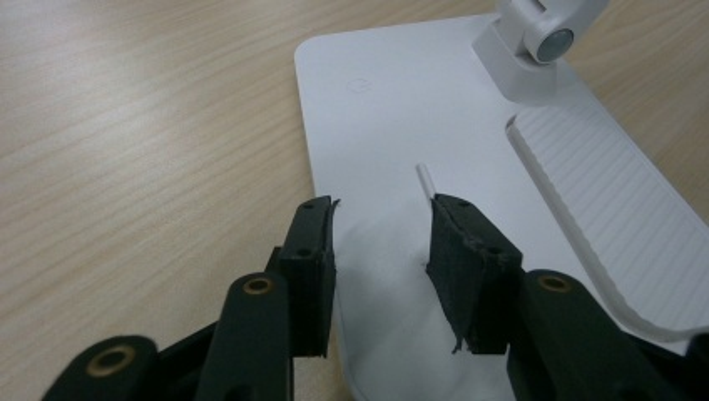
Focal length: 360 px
What's the depth of the surface at (479, 39) in this frame?
A. 69.6 centimetres
B. 34.4 centimetres
C. 17.0 centimetres
=> C.
How far is the surface at (387, 81) from where the picture was taken?
A. 16.3 centimetres
B. 9.8 centimetres
=> A.
I wonder if the surface at (231, 96) is further away from the camera than the surface at (492, 137).
A. Yes
B. No
=> A.
